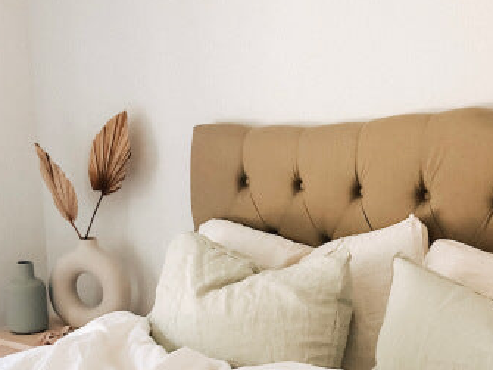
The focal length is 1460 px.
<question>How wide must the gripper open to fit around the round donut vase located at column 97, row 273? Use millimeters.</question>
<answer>The width of the round donut vase located at column 97, row 273 is 235 mm.</answer>
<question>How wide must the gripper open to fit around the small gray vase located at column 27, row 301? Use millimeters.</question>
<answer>The width of the small gray vase located at column 27, row 301 is 126 mm.</answer>
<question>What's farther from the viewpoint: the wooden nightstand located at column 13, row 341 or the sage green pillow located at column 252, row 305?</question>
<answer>Seen from the camera, of the wooden nightstand located at column 13, row 341 and the sage green pillow located at column 252, row 305 the further one is the wooden nightstand.</answer>
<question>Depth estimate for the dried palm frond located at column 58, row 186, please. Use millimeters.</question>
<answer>Measured from the camera, the dried palm frond located at column 58, row 186 is 4574 mm away.</answer>
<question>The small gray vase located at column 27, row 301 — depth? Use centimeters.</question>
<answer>The distance from the camera to the small gray vase located at column 27, row 301 is 461.7 cm.</answer>
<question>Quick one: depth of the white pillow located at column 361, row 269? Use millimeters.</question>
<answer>In camera coordinates, the white pillow located at column 361, row 269 has a depth of 3726 mm.</answer>
